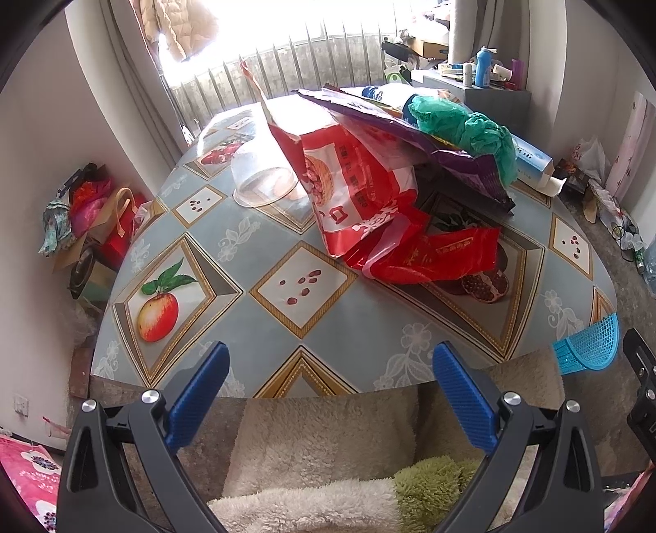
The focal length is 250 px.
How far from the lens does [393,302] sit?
0.184m

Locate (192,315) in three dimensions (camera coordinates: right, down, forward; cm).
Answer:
(-12.2, 3.5, 20.4)

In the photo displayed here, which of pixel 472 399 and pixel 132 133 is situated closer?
pixel 472 399

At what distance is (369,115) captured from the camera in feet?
0.486

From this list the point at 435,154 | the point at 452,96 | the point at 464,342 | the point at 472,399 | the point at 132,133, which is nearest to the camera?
the point at 472,399

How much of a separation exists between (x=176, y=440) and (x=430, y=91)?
0.666m

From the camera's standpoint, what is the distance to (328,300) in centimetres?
19.3

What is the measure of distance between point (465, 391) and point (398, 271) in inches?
4.22

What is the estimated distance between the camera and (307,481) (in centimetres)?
13.7

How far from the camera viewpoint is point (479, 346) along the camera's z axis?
0.499ft

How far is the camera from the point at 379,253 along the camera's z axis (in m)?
0.187

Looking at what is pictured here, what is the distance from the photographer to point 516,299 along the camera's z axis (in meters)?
0.162

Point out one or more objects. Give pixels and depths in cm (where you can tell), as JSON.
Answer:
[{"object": "table", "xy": [262, 328], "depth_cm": 18.8}, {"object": "clear plastic cup", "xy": [262, 180]}, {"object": "torn red snack bag", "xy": [352, 184]}, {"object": "green plastic bag", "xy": [463, 127], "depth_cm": 17.4}, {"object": "purple foil wrapper", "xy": [410, 135]}, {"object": "crumpled red plastic bag", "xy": [426, 254], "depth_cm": 17.7}]

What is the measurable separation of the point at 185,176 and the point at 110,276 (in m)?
0.974

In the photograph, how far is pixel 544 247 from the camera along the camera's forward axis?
181 millimetres

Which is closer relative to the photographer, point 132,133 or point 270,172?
point 270,172

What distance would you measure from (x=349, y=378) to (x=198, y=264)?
0.607ft

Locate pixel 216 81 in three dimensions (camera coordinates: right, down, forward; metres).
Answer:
(-0.986, -1.720, 1.577)
